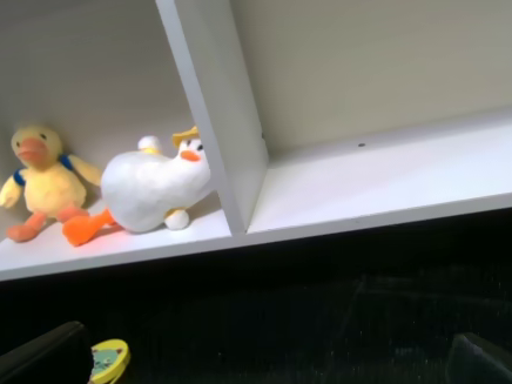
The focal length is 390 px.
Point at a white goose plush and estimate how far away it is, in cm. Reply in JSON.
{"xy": [154, 186], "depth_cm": 34.1}
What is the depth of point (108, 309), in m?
0.430
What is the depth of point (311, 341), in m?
0.318
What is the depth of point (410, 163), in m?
0.368
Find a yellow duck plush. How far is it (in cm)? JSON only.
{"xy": [47, 180], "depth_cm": 43.8}
